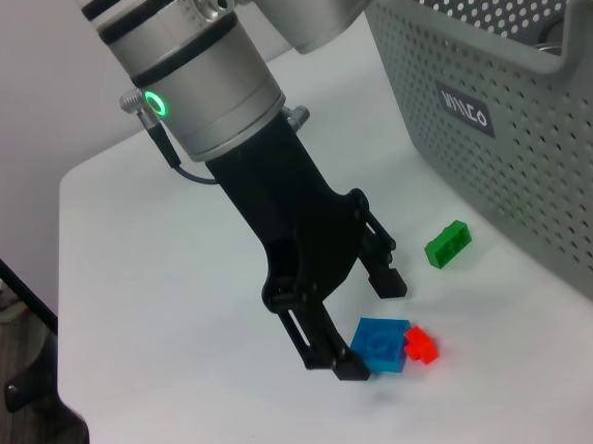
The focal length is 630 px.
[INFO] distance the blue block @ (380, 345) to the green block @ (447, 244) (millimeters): 85
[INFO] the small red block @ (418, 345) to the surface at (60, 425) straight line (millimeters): 1394
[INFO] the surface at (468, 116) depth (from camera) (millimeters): 346
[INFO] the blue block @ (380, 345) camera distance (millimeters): 367
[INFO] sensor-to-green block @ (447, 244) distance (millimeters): 407
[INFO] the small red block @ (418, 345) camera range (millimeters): 355
